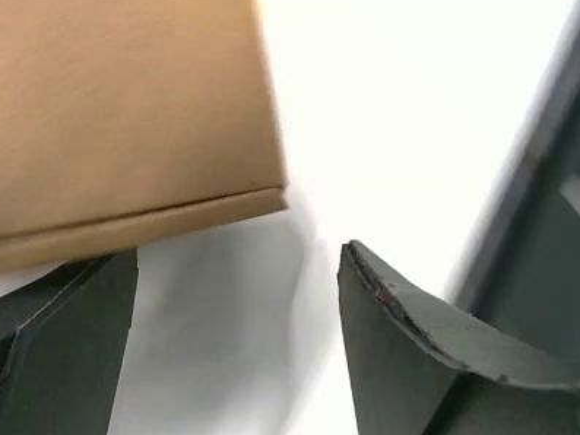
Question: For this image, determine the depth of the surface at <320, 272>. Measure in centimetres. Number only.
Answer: 17.6

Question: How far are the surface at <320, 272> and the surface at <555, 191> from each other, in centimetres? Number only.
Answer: 10.2

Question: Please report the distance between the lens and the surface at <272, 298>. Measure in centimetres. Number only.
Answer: 17.0

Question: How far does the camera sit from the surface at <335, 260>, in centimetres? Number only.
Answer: 17.8

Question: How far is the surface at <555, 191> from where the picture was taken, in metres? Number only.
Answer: 0.218

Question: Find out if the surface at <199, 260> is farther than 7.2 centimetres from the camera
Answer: yes

